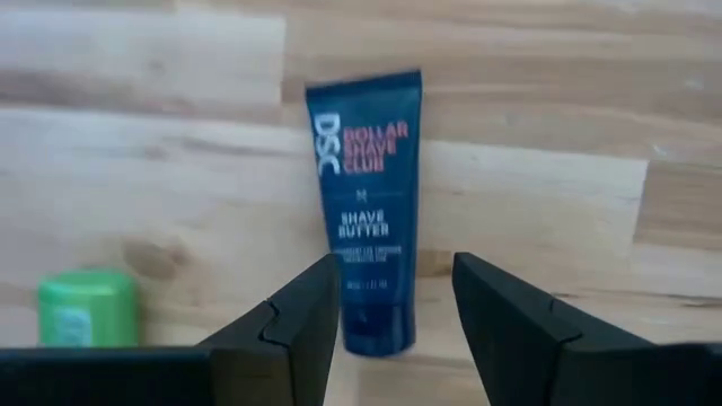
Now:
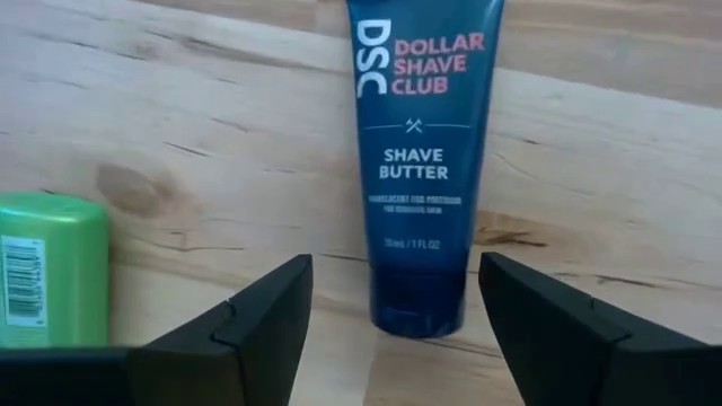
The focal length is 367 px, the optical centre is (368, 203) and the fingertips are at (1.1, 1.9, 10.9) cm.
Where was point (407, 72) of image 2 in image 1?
[354, 155]
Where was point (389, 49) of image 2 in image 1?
[339, 137]
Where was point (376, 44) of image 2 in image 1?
[329, 134]
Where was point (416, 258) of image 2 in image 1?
[372, 295]
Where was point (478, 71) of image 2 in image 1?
[406, 151]
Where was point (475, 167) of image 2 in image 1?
[412, 221]
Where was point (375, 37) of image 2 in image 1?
[328, 129]
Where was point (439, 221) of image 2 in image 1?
[385, 266]
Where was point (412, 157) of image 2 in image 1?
[361, 218]
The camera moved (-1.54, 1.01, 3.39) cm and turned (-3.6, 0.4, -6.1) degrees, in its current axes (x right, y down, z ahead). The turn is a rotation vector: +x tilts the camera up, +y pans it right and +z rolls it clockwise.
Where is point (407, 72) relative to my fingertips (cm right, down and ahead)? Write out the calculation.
Same point in image 1: (354, 155)
Lens distortion: small
With the camera's turn undone = (354, 155) rotated by (3.6, -0.4, 6.1) degrees = (358, 130)
Parallax in y = 130 − 72 = 58 px
Pixels from centre = 130 − 203 = -73 px
Depth = (focal length × move down − pixels from centre × move ahead) / parallax = (367 × 1.01 − (-73) × 3.39) / 58 = (370.67 − (-247.47)) / 58 = 618.14 / 58 = 10.7 cm
Right of the camera = (x − centre x) × depth / focal length = (407 − 368) × 10.7 / 367 = 1.1 cm
Down from the camera = (y − centre y) × depth / focal length = (72 − 203) × 10.7 / 367 = -3.8 cm
From the fingertips = (right, down, depth) − fingertips = (1.1, -3.8, 10.7) − (1.1, 1.9, 10.9) = (0.0, -5.7, -0.2) cm
Between the fingers? no
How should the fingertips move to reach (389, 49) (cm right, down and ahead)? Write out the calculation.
Same point in image 1: (339, 137)
Lens distortion: small
With the camera's turn undone = (339, 137) rotated by (3.6, -0.4, 6.1) degrees = (345, 110)
Parallax in y = 110 − 49 = 61 px
Pixels from centre = 110 − 203 = -93 px
Depth = (focal length × move down − pixels from centre × move ahead) / parallax = (367 × 1.01 − (-93) × 3.39) / 61 = (370.67 − (-315.27)) / 61 = 685.94 / 61 = 11.2 cm
Right of the camera = (x − centre x) × depth / focal length = (389 − 368) × 11.2 / 367 = 0.6 cm
Down from the camera = (y − centre y) × depth / focal length = (49 − 203) × 11.2 / 367 = -4.7 cm
From the fingertips = (right, down, depth) − fingertips = (0.6, -4.7, 11.2) − (1.1, 1.9, 10.9) = (-0.5, -6.6, 0.3) cm
Between the fingers? no
